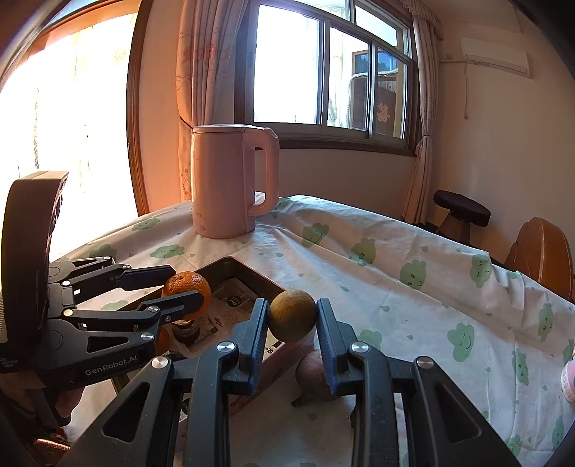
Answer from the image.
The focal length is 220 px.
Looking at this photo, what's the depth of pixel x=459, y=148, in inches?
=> ~64.5 in
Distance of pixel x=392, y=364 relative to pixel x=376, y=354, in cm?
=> ~0.9 cm
